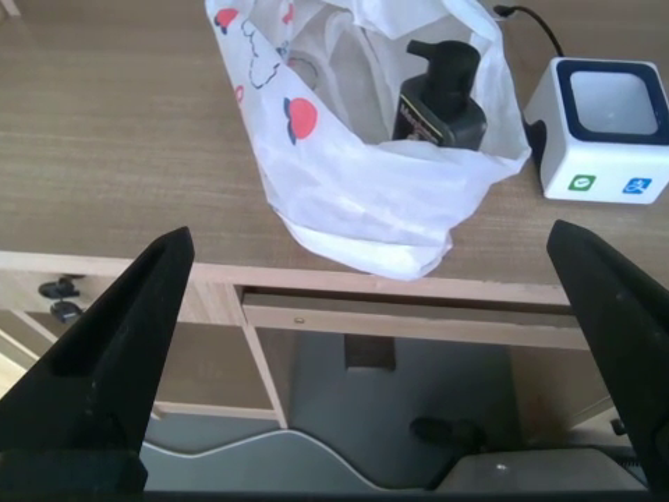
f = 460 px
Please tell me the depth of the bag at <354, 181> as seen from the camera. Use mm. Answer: 279
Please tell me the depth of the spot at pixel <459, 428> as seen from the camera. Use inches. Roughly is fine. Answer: 37
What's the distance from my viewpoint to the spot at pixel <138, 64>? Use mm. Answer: 484
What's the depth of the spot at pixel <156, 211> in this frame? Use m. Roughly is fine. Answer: 0.37
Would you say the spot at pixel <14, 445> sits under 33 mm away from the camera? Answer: no
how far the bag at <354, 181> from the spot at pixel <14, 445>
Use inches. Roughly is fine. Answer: 9
